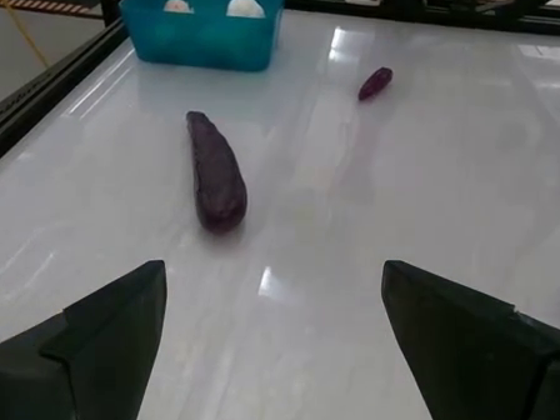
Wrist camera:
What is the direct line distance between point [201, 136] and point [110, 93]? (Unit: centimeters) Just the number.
17.2

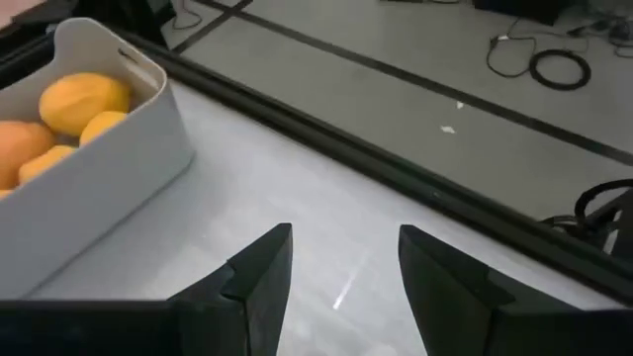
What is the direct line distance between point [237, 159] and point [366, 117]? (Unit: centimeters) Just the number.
123.7

